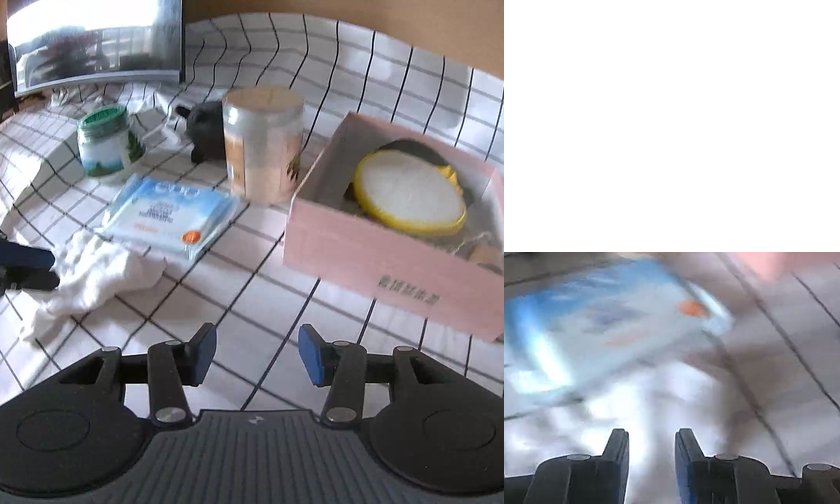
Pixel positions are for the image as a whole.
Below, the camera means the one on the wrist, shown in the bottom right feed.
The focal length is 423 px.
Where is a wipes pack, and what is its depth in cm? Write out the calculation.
Location: (604, 321)
Endpoints: (509, 363), (704, 287)
Apparent span = √((704 - 509)² + (363 - 287)²) = 209 px
Real span ≈ 13.7 cm
Depth = focal length × real span / apparent span = 423 × 13.7 / 209 = 27.7 cm
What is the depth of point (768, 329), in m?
0.276
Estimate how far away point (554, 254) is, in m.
0.324
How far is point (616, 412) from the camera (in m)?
0.229
